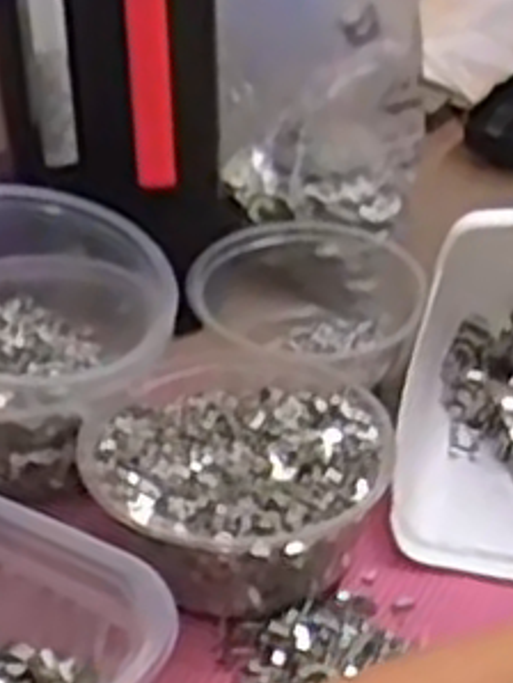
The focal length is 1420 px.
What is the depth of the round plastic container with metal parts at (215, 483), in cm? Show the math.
Edge pixels: (76, 463), (392, 463)
Physical span ≈ 12.5 cm
Span in pixels = 392 − 76 = 316 px
Depth = focal length × physical span / span in pixels = 1420 × 12.5 / 316 = 56.2 cm
